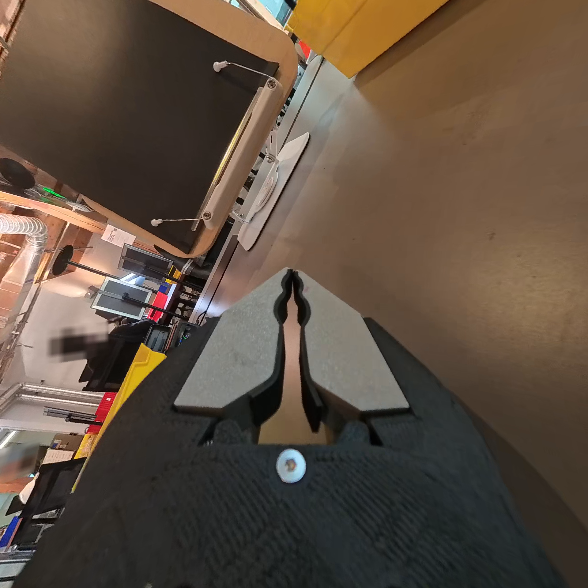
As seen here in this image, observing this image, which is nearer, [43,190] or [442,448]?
[442,448]

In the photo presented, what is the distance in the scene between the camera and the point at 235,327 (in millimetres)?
91

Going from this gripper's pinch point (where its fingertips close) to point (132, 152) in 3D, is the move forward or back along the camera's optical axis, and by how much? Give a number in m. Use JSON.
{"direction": "forward", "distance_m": 0.215}

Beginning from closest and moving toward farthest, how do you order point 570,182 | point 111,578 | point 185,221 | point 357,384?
point 111,578 → point 357,384 → point 570,182 → point 185,221

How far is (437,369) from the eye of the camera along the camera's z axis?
4.31 inches

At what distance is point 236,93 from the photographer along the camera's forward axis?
13.46 inches

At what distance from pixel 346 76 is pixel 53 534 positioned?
1.586 ft

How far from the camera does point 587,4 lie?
0.116m

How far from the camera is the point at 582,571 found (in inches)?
2.46

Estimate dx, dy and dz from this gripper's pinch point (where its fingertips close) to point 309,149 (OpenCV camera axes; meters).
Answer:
(0.025, -0.213, 0.236)

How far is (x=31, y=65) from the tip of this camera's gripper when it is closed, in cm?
61.0

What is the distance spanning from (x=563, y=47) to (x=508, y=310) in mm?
134

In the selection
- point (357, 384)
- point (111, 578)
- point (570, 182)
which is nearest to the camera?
point (111, 578)

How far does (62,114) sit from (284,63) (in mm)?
357

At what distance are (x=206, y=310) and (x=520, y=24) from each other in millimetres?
570

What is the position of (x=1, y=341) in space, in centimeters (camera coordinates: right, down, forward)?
(-497.2, 81.0, 419.6)

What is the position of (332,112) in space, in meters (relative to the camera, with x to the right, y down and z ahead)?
(0.057, -0.268, 0.364)

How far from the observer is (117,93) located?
369 mm

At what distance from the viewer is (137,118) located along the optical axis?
1.198 ft

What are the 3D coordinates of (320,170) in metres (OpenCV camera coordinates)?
(0.034, -0.159, 0.317)

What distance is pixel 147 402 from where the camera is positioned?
0.215 feet

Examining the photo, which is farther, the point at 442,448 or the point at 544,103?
the point at 544,103

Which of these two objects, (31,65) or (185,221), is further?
(31,65)

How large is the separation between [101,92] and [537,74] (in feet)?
1.712

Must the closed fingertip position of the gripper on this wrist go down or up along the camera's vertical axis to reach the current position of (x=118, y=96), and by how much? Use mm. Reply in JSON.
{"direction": "up", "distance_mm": 281}

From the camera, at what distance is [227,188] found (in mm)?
339

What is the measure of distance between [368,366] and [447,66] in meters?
0.238
